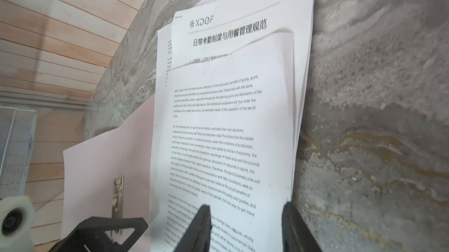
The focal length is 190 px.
(1) Find the left/right offset of the pale pink folder near column 118, row 147 relative to the tips of the gripper.
Solution: 266 millimeters left
(2) Along the approach direction, how far is the pale pink folder near column 118, row 147 past the fingertips?
Solution: 279 millimeters
